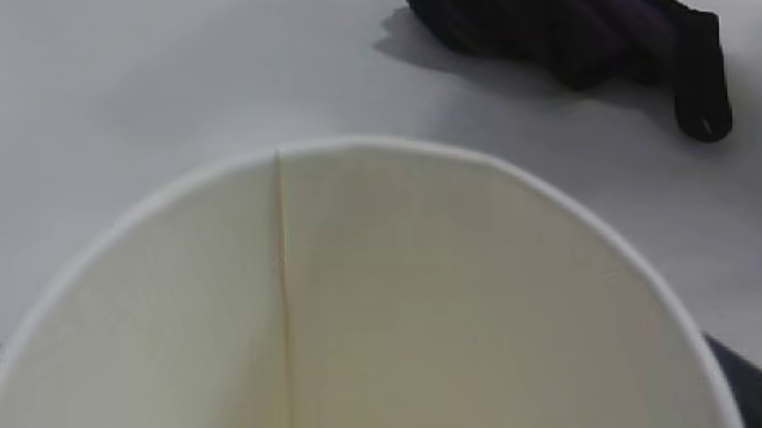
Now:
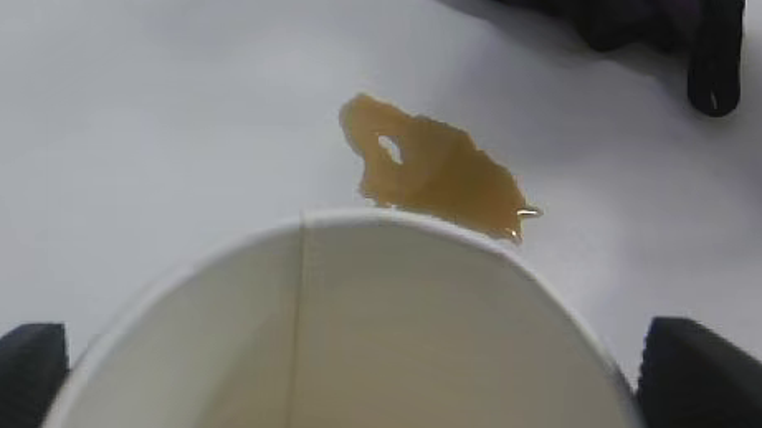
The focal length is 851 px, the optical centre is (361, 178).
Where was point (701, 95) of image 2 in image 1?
[692, 121]
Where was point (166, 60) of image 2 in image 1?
[119, 151]
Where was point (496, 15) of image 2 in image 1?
[464, 68]
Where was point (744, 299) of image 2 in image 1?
out of view
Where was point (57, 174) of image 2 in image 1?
[5, 284]
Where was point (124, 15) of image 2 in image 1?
[73, 112]
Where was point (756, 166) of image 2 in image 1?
out of view
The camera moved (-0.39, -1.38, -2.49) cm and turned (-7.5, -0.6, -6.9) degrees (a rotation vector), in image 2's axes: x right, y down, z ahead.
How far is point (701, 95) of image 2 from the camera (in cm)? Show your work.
In image 1: (692, 121)
Lens distortion: small
Corrected for the turn = (692, 121) rotated by (7.5, 0.6, 6.9) degrees = (718, 49)
Shift in y = 49 − 95 = -46 px
Pixels from centre = 49 − 178 = -129 px
Depth = (focal length × move down − pixels from centre × move ahead) ÷ shift = (851 × (-1.38) − (-129) × (-2.49)) ÷ (-46) = (-1174.38 − 321.21) ÷ (-46) = -1495.59 ÷ (-46) = 32.5 cm
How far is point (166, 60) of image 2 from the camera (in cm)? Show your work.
In image 1: (119, 151)
Lens distortion: small
Corrected for the turn = (119, 151) rotated by (7.5, 0.6, 6.9) degrees = (137, 10)
Shift in y = 10 − 60 = -50 px
Pixels from centre = 10 − 178 = -168 px
Depth = (focal length × move down − pixels from centre × move ahead) ÷ shift = (851 × (-1.38) − (-168) × (-2.49)) ÷ (-50) = (-1174.38 − 418.32) ÷ (-50) = -1592.7 ÷ (-50) = 31.9 cm
